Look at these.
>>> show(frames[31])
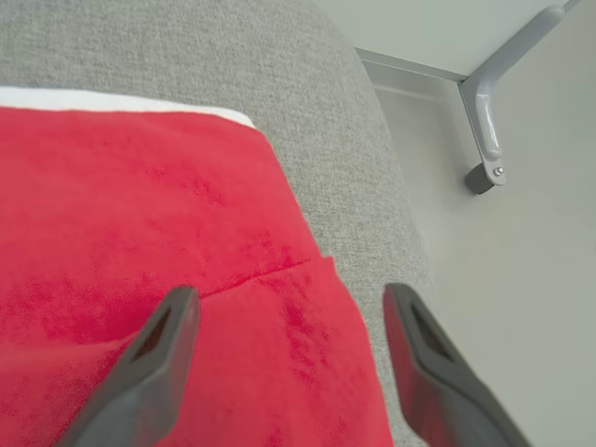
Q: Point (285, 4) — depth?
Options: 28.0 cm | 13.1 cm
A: 28.0 cm
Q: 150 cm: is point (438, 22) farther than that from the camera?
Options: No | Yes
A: No
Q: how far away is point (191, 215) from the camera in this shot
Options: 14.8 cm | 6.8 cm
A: 14.8 cm
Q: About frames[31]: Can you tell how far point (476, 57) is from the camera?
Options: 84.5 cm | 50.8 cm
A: 84.5 cm
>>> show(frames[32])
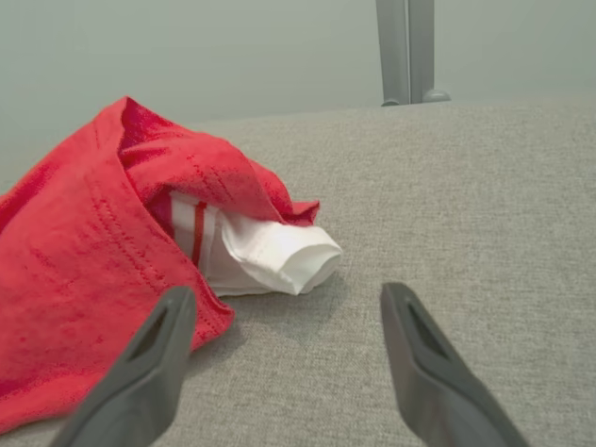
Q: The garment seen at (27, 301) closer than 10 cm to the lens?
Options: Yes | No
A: No
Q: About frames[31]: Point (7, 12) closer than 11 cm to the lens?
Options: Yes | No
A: No
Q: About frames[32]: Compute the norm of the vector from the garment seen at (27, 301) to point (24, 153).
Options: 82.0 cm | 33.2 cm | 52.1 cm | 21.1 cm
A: 33.2 cm
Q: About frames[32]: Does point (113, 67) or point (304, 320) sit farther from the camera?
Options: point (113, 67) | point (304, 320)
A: point (113, 67)
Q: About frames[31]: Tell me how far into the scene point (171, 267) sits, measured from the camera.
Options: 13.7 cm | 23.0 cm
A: 13.7 cm
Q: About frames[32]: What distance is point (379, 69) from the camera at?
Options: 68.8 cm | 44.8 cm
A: 68.8 cm
